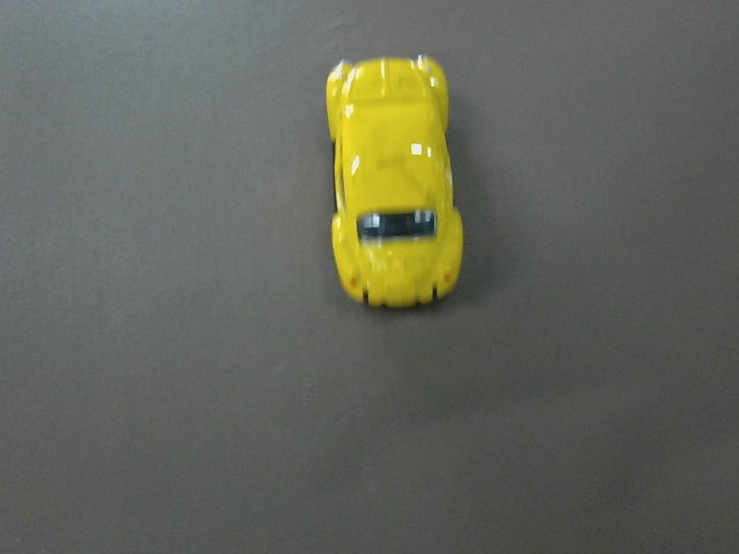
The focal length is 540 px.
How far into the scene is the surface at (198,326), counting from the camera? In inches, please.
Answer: 8.0 in
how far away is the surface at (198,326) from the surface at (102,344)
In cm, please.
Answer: 3.7 cm
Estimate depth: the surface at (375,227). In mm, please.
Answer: 184 mm
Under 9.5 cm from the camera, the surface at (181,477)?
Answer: No
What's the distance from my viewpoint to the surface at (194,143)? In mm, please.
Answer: 231 mm
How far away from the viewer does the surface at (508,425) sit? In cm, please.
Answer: 18.2 cm
